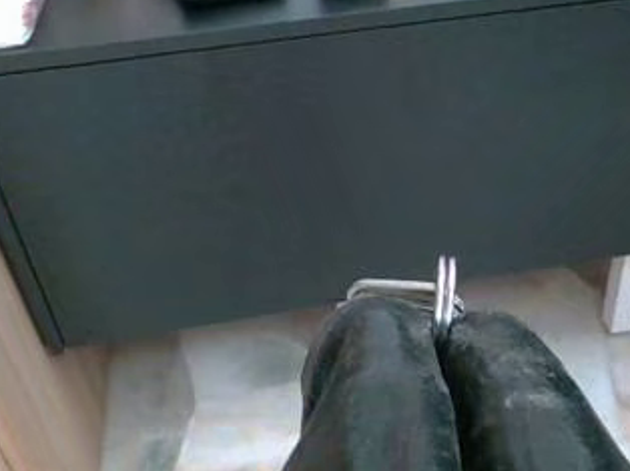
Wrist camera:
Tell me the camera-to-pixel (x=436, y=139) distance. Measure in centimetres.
85.7

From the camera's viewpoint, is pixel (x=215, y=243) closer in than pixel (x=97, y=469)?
Yes

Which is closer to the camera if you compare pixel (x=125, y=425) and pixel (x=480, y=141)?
pixel (x=480, y=141)

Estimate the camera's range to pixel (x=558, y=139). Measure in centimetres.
87.4

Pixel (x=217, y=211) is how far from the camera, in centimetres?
86.1

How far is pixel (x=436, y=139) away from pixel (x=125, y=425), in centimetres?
59.8

